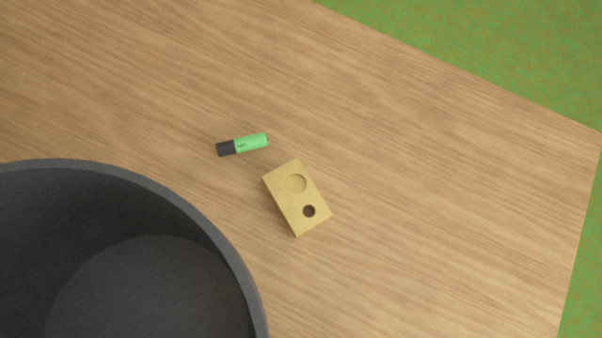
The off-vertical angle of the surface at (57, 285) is 14 degrees.
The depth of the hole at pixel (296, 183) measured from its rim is 0.6 centimetres.
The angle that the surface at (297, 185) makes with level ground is 0 degrees.
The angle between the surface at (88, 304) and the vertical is 90 degrees.
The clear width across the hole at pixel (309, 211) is 1.2 centimetres.
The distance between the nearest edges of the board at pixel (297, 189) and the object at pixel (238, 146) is 2.8 centimetres.
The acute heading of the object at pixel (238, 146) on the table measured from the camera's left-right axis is 16 degrees.
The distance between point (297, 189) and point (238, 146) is 7.1 centimetres.
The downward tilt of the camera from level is 73 degrees.
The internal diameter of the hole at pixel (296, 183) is 2.0 centimetres.
